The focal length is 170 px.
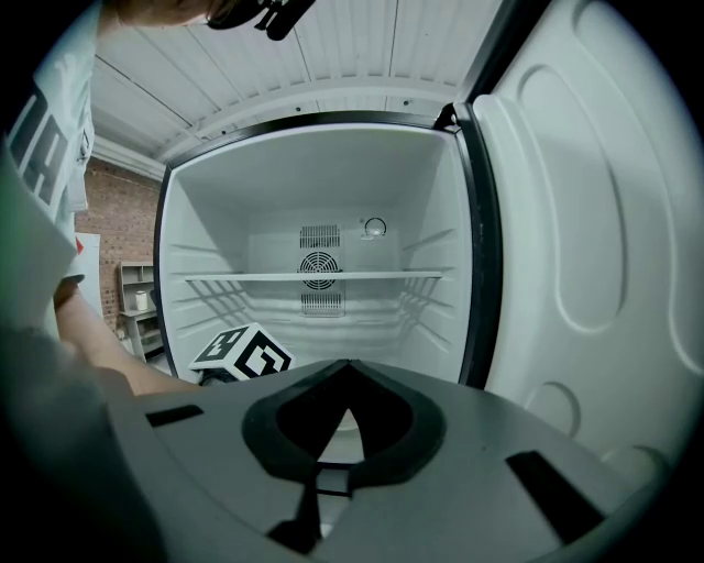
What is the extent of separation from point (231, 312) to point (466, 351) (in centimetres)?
38.4

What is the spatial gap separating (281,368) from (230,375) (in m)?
0.05

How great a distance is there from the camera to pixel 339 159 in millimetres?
189

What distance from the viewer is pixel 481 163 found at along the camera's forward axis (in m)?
0.10

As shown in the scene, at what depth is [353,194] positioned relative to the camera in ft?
0.89

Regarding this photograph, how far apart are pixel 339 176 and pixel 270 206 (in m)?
0.16

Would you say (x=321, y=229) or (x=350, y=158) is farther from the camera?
(x=321, y=229)

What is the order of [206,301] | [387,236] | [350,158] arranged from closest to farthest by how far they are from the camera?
[350,158]
[206,301]
[387,236]

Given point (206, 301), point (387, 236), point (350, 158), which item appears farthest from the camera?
point (387, 236)

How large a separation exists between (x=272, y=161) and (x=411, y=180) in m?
0.20

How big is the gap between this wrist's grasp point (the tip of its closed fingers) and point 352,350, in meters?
0.28

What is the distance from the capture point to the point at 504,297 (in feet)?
0.29

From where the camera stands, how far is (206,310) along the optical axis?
227 mm

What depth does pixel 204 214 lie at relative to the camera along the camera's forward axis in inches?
8.53

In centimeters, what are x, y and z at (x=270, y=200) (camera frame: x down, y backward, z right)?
(-13.8, -27.5, -14.7)

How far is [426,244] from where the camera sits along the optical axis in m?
0.22

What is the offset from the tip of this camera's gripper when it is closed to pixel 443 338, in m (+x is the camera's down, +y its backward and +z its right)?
(0.019, -0.064, 0.115)

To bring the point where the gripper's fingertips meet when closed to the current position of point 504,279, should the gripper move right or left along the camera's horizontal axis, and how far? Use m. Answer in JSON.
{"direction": "right", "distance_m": 0.111}

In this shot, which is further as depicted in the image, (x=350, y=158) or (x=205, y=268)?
(x=205, y=268)

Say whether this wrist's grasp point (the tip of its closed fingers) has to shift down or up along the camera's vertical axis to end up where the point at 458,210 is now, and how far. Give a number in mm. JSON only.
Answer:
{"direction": "up", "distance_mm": 118}

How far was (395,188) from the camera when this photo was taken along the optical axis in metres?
0.25

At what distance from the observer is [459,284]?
148mm

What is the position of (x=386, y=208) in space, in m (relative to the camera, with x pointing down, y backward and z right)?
(-0.138, -0.323, 0.076)

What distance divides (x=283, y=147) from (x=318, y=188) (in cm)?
9.7

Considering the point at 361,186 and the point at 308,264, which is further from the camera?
the point at 308,264

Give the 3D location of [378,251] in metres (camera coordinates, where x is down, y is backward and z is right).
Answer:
(-0.052, -0.348, 0.062)

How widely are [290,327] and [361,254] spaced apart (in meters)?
0.23
